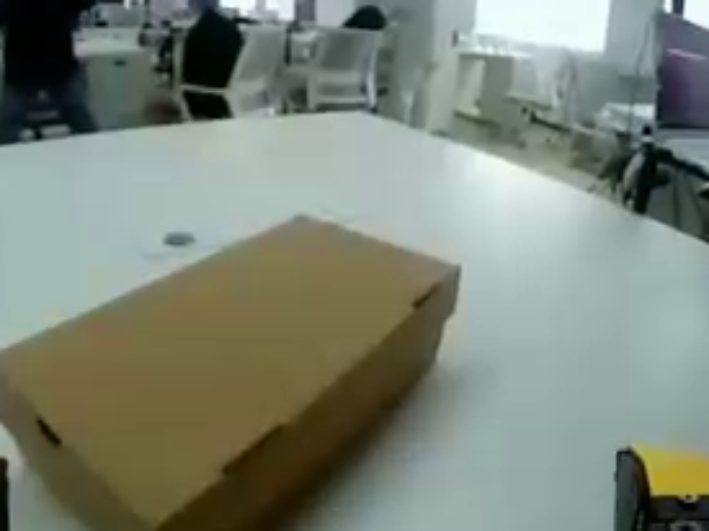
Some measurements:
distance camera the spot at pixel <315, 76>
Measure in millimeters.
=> About 3288 millimeters from the camera.
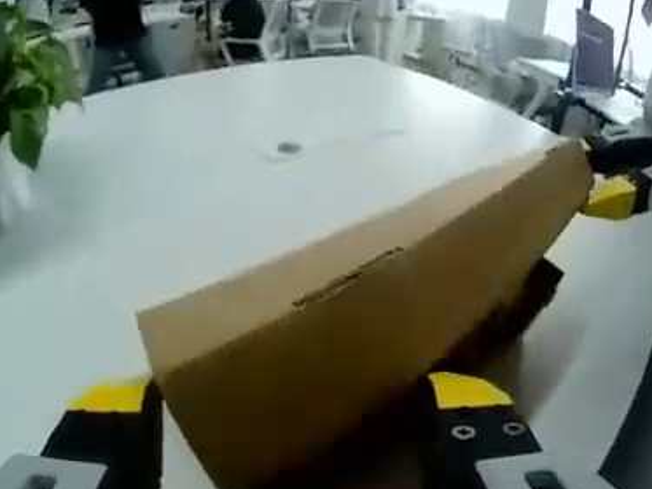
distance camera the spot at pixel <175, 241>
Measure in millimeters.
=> About 395 millimeters from the camera.
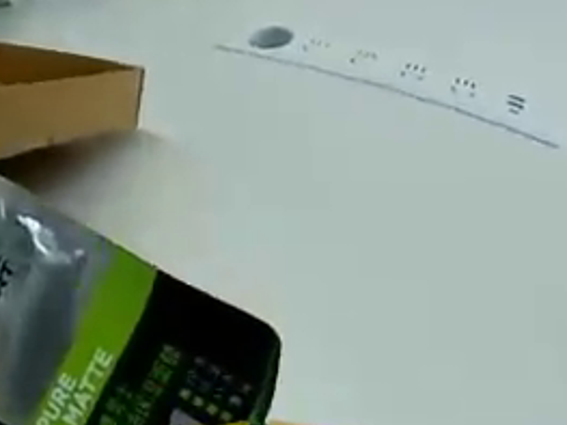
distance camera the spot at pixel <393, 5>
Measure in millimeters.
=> About 428 millimeters from the camera.
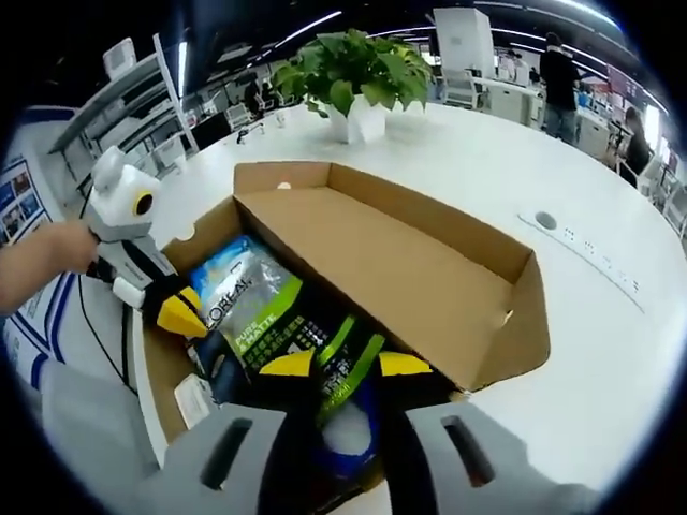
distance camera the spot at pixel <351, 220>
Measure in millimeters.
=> About 231 millimeters from the camera.
